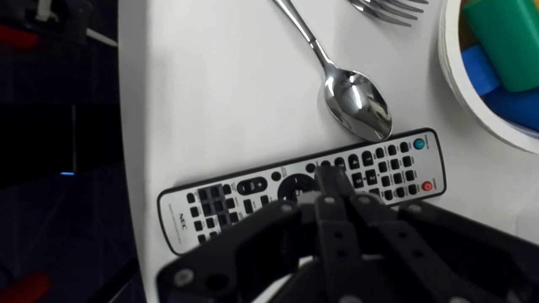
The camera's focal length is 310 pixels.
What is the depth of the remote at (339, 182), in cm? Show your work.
Real size ≈ 20.7 cm
Edges: (160, 224), (443, 159)
Apparent size = √((443 − 160)² + (224 − 159)²) = 290 px
Distance from the camera = focal length × real size ÷ apparent size = 310 × 20.7 ÷ 290 = 22.1 cm
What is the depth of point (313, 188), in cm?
22.2
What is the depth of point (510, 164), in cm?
24.1
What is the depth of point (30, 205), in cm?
114.8
